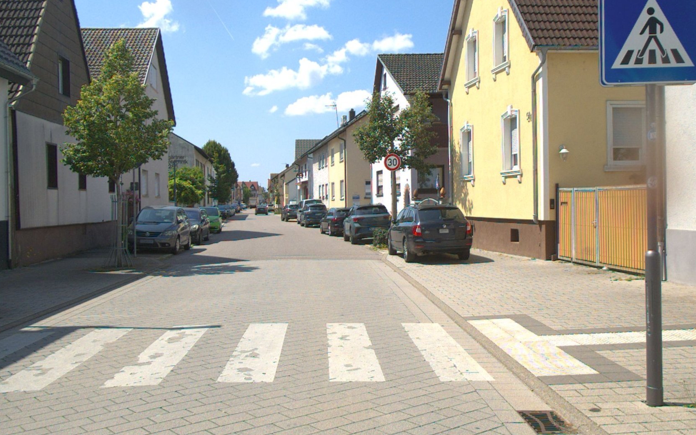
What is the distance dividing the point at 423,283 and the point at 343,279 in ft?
6.38

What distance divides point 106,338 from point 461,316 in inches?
184

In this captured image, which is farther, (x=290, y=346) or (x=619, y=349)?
(x=290, y=346)

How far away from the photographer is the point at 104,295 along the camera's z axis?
1295 centimetres

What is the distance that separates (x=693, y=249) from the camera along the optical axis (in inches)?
457

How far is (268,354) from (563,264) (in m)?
10.8

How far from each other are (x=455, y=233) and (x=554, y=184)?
9.05ft

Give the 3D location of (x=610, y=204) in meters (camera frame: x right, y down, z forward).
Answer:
(5.73, -0.26, 14.55)

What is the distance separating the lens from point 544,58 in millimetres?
16586

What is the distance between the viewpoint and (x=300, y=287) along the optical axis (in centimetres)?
1312

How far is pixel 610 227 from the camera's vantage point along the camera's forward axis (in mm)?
14594

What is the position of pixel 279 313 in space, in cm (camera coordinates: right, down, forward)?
(-99, 133, 981)

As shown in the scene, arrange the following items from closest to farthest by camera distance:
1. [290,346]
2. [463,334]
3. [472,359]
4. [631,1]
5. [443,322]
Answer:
[631,1]
[472,359]
[290,346]
[463,334]
[443,322]

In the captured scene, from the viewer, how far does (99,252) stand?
2430 cm

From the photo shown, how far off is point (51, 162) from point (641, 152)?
16.9 meters

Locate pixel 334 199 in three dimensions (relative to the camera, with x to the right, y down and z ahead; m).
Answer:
(-1.11, -1.38, 55.20)

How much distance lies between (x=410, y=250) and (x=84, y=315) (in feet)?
30.7

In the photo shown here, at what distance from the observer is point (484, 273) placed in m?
14.9

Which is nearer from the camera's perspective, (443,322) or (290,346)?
(290,346)

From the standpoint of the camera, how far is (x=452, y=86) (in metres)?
24.2

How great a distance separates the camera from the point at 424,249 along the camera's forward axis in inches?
685

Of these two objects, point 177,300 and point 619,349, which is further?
point 177,300

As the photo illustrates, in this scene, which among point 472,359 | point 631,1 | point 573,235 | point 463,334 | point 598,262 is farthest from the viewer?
point 573,235
